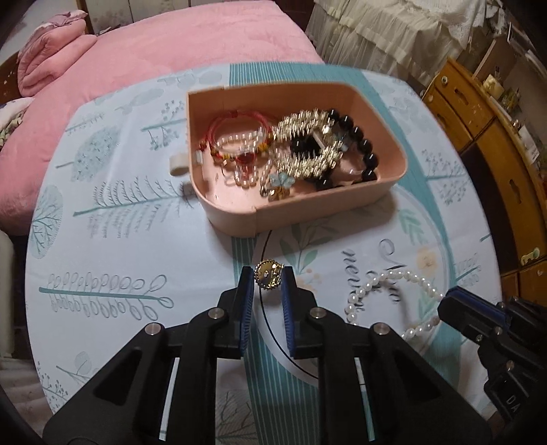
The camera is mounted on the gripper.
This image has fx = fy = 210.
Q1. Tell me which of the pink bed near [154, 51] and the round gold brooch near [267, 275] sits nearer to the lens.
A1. the round gold brooch

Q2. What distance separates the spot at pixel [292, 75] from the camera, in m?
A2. 0.261 metres

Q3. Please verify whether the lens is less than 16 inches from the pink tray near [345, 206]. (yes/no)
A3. yes

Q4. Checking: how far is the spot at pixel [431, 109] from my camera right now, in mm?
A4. 649 millimetres

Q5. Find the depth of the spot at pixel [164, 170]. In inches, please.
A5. 7.2 inches

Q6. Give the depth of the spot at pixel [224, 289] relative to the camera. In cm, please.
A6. 14.7 centimetres

